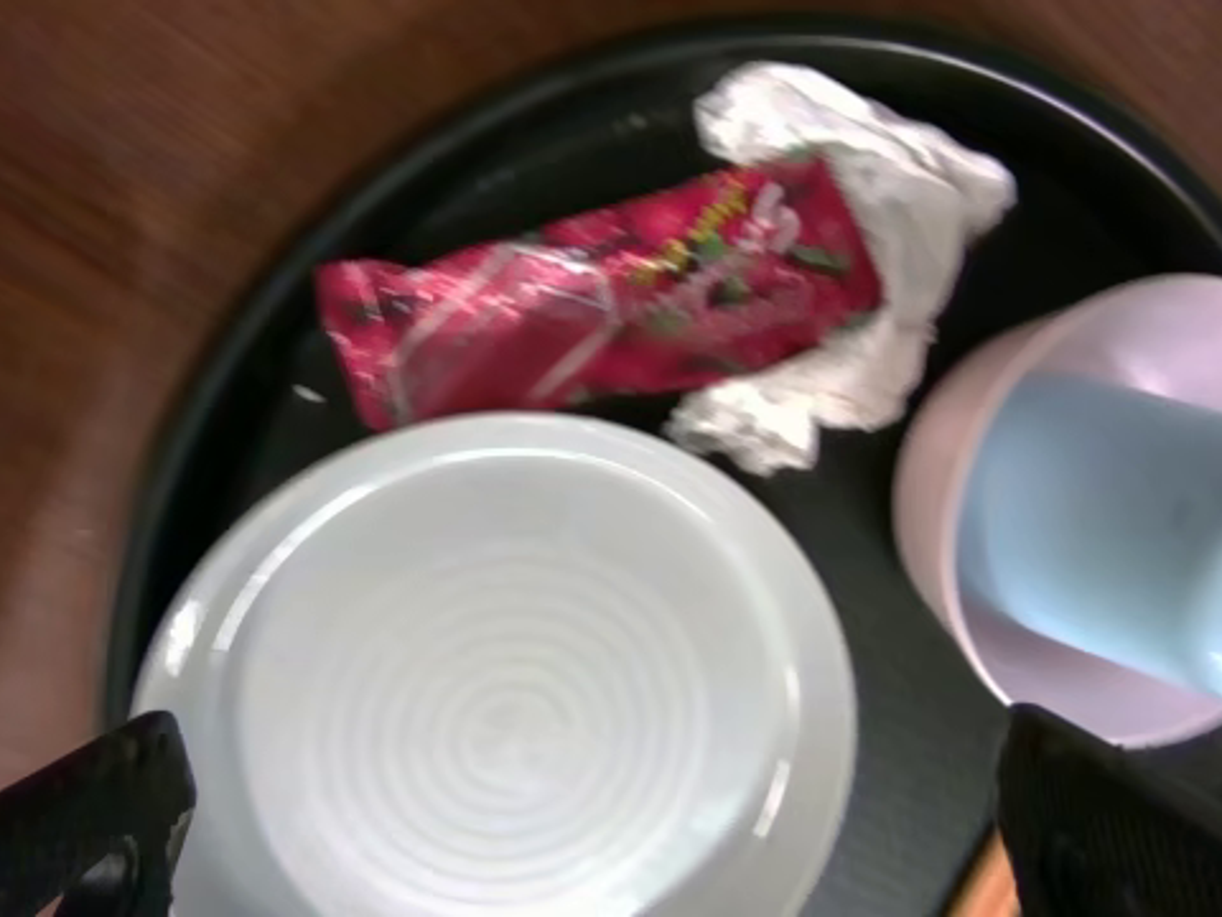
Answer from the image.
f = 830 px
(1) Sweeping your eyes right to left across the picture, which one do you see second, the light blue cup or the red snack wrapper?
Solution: the red snack wrapper
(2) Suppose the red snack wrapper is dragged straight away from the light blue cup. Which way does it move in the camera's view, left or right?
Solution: left
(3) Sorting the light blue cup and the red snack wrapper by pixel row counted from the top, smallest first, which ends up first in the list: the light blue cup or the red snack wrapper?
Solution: the red snack wrapper
